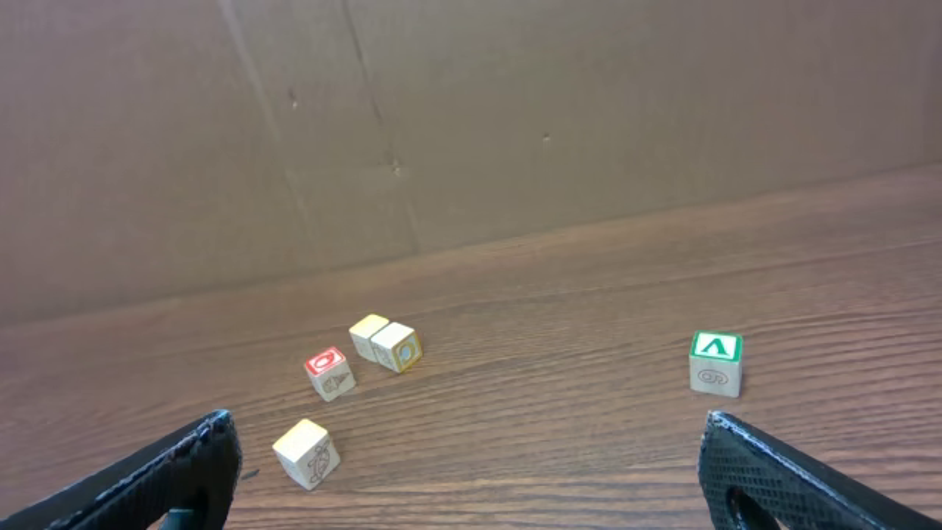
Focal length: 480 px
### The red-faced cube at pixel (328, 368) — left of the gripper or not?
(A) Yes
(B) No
(A)

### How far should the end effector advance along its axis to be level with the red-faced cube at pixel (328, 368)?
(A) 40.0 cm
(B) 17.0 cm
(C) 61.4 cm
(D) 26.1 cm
(D)

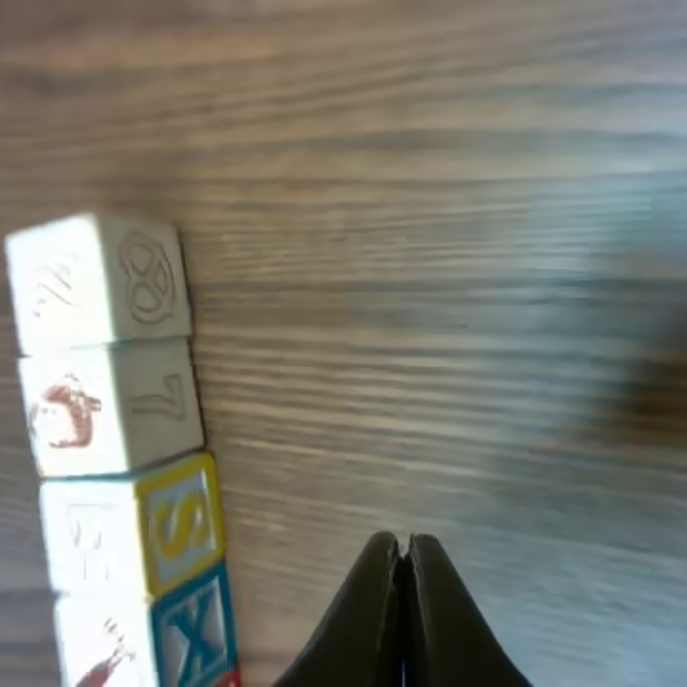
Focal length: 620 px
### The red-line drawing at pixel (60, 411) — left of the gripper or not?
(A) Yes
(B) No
(A)

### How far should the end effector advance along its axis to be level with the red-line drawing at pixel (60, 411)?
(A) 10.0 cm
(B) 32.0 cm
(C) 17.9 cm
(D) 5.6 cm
(D)

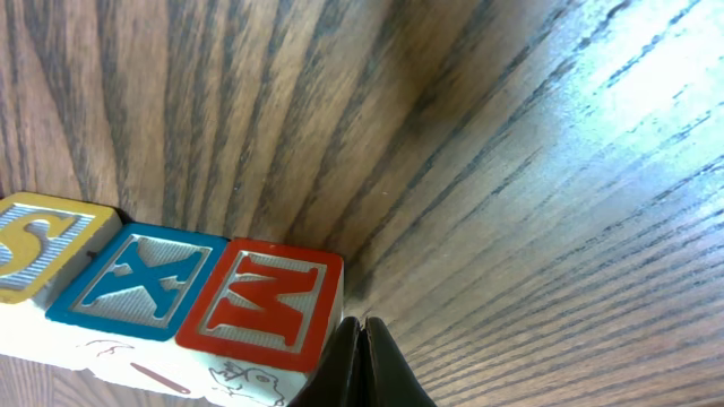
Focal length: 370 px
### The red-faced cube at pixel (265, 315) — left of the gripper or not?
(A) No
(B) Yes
(B)

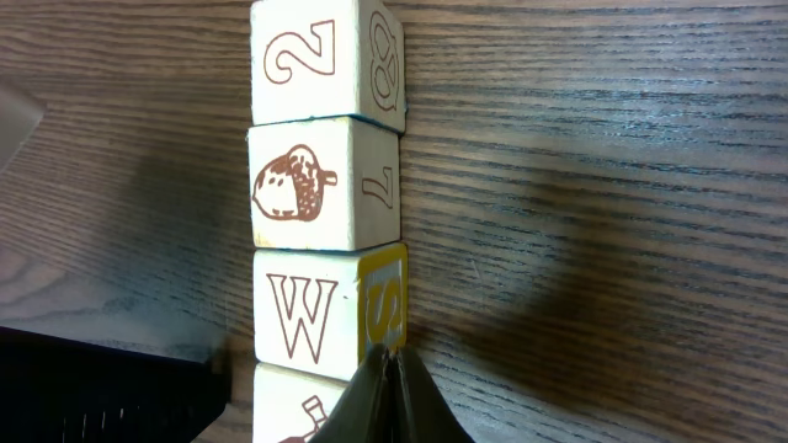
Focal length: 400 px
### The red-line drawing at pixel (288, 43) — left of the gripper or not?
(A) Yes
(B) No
(A)

